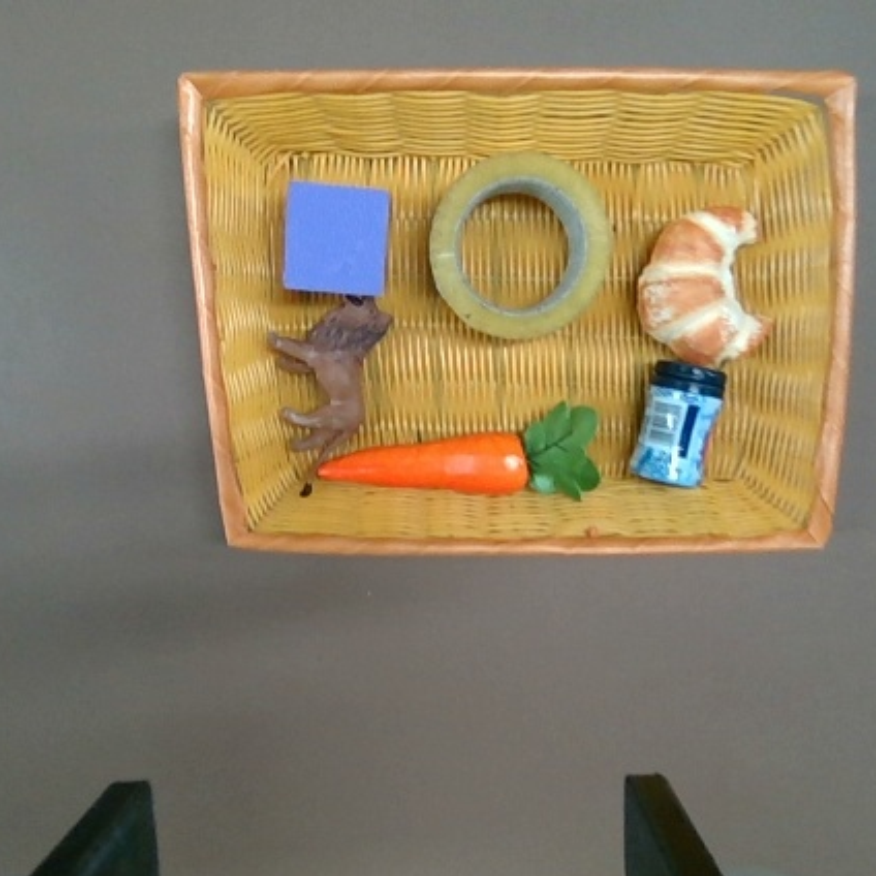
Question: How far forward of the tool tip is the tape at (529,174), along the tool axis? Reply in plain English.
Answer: Along where the gripper points, the separation between its tips and the tape at (529,174) is 35.2 centimetres.

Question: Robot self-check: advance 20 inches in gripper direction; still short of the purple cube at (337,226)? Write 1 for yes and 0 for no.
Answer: 0

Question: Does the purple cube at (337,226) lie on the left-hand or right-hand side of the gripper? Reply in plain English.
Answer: Relative to the end effector, the purple cube at (337,226) falls on the left.

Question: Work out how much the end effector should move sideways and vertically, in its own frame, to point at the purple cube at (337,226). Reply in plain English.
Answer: The in-plane displacement from the gripper axis to the purple cube at (337,226) amounts to 4.9 centimetres left and 18.3 centimetres up.

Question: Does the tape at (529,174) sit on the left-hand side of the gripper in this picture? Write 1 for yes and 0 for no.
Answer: 0

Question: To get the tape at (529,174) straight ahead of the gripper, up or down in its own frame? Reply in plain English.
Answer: For pointing at the tape at (529,174), the required vertical shift in the gripper's frame is up.

